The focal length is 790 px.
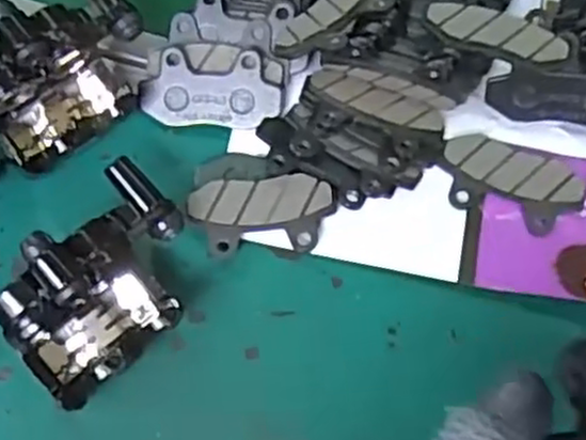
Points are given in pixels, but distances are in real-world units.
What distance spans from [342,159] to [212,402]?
13.4 centimetres

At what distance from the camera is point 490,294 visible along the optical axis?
0.388m

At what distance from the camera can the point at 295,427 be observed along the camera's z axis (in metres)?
0.361

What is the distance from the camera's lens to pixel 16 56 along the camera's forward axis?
356 mm

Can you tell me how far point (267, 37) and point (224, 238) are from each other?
0.363 ft

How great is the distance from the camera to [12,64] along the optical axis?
0.363m

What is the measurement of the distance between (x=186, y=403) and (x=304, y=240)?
3.81 inches

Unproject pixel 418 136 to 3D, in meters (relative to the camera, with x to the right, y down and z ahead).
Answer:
(0.063, -0.042, 0.402)

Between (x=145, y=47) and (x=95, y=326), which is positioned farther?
(x=145, y=47)

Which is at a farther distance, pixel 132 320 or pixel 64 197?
pixel 64 197

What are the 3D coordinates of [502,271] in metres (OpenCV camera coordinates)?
(0.102, 0.025, 0.392)

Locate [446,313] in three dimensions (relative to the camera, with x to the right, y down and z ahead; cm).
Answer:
(7.4, 4.5, 38.7)

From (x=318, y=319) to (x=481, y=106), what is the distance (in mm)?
148

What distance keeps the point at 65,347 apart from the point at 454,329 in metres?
0.184

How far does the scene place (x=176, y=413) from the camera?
0.360m

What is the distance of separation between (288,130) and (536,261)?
13.9 centimetres

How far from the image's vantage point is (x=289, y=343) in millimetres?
376

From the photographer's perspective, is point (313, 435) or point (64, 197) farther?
point (64, 197)

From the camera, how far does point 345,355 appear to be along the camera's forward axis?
37.6cm

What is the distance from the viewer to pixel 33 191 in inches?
15.80

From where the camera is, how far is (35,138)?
402 mm
